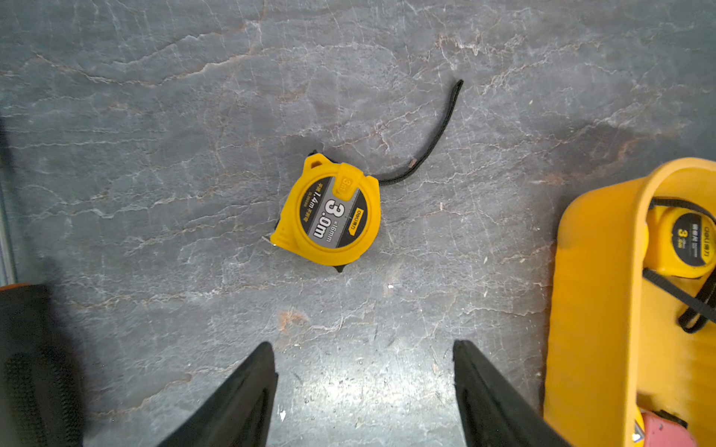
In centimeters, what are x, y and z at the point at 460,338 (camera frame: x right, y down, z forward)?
(7.5, 8.6, 19.0)

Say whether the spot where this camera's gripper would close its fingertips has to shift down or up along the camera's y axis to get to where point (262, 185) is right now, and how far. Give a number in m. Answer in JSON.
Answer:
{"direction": "up", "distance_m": 0.071}

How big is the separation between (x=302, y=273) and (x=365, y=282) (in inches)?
1.76

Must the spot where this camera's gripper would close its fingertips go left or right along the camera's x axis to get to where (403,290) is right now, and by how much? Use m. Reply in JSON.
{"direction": "right", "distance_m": 0.031}

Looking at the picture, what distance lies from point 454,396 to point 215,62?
285 millimetres

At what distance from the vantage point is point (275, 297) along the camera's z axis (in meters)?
0.171

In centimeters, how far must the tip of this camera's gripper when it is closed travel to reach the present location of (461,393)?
3.8

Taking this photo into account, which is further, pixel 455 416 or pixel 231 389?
pixel 455 416

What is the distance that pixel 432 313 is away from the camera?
0.188 metres

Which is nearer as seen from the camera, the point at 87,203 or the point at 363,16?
the point at 87,203

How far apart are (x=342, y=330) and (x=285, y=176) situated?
0.110 m

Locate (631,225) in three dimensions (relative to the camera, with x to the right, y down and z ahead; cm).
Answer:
(15.8, 0.5, 14.6)

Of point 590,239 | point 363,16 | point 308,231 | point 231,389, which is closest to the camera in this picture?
point 231,389

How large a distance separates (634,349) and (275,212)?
0.224 m

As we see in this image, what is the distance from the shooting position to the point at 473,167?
0.661 ft

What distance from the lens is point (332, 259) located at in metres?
0.148

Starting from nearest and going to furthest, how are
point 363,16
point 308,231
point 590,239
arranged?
point 308,231 < point 590,239 < point 363,16

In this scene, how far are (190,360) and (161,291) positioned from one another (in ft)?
0.147

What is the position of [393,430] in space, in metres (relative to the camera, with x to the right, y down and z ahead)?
(0.023, 0.142, 0.177)

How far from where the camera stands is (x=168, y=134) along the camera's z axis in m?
0.167

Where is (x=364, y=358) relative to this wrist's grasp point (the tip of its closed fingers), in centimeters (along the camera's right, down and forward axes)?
(0.2, 4.3, 8.2)

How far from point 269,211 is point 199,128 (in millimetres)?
70

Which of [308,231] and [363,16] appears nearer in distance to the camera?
[308,231]

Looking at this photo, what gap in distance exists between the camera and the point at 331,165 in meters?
0.155

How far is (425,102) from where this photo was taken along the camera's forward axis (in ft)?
0.651

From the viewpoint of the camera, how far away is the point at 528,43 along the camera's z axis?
218 millimetres

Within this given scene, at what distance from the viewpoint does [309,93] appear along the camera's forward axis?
0.604 ft
